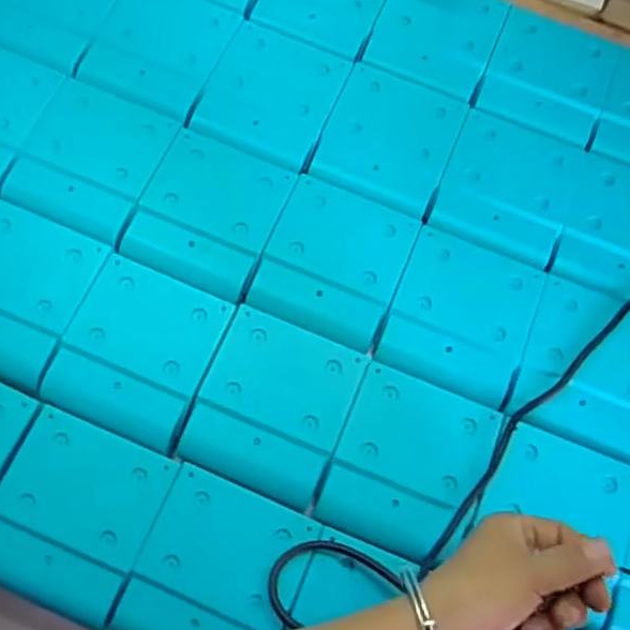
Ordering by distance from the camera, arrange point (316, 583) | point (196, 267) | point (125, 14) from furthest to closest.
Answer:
point (125, 14)
point (196, 267)
point (316, 583)

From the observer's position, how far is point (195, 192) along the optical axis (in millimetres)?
544

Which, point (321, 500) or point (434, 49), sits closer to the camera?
point (321, 500)

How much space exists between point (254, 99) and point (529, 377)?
303mm

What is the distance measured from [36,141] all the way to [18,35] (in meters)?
0.101

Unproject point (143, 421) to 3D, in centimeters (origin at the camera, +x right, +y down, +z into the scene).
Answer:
(-11.8, 7.2, 50.1)

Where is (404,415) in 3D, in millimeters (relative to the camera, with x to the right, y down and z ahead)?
(63, 69, 505)

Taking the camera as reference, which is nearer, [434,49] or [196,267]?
[196,267]

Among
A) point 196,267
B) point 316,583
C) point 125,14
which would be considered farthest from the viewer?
point 125,14

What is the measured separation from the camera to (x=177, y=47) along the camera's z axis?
0.577m

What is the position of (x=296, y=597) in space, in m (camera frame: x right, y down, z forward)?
(-0.011, 0.175, 0.462)

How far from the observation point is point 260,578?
0.467m

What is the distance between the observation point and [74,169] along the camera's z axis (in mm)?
546

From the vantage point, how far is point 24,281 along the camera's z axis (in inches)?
20.45

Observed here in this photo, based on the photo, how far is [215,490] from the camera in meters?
0.483

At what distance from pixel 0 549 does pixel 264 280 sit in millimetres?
245

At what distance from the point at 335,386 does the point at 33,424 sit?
0.205 meters

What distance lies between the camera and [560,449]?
500mm

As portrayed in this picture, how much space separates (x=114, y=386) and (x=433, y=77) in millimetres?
351

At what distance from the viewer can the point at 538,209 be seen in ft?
1.824

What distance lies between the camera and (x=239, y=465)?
49.8 cm

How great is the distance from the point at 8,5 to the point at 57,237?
21.5 centimetres
